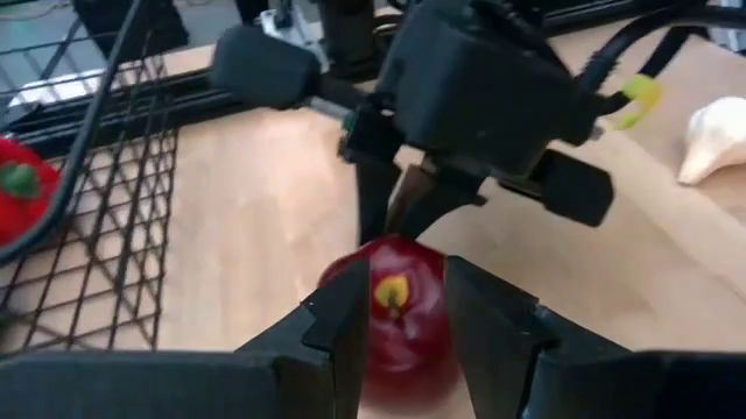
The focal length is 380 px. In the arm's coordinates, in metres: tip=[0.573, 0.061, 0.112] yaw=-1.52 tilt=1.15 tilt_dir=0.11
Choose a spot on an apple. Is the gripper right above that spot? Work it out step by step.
Apple: at (401, 309)
Spot straight below the gripper: (412, 302)
Gap right in the picture ≈ -0.003 m
Gap up in the picture ≈ -0.002 m
Picture right, in the arm's axes = (cos(yaw), sin(yaw)) = (cos(-1.52), sin(-1.52)) = (0.051, -0.999)
Picture up, in the arm's axes = (-sin(yaw), cos(yaw)) = (0.999, 0.051)
Move = gap right × picture right + gap up × picture up = -0.003 × (0.051, -0.999) + (-0.002) × (0.999, 0.051) = (-0.002, 0.003) m
New position = tip + move = (0.573, 0.061) + (-0.002, 0.003) = (0.571, 0.064) m
Length of the move = √((-0.002)² + 0.003²) = 0.004 m
Lined up (within 0.02 m)? 0.004 < 0.02, so yes
